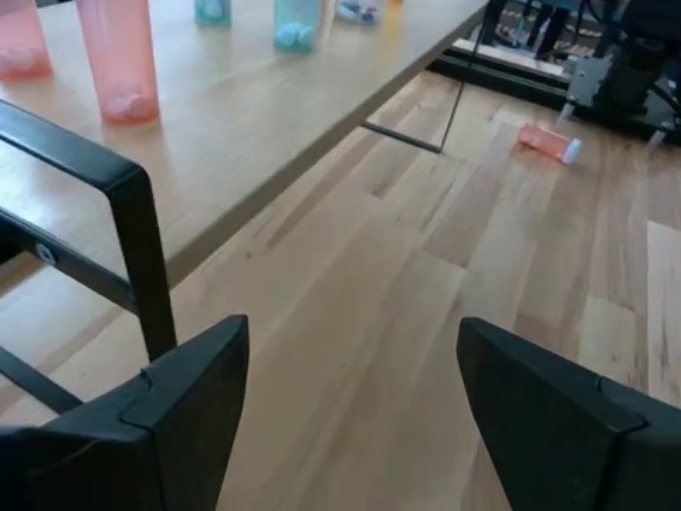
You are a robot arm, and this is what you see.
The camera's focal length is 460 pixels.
Report the depth value at the point at (193,251). Measure in inches. Round it. 5 inches
distance camera the point at (676,165)
Measure in inches. Round it. 21 inches
Give the depth of the point at (0,314) relative to the camera. Measure in inches. Round it. 11 inches
depth of the point at (21,186)
Measure in inches. Round it. 6 inches
How far off is the point at (470,311) from whoever took this picture in inches? Round it. 13 inches
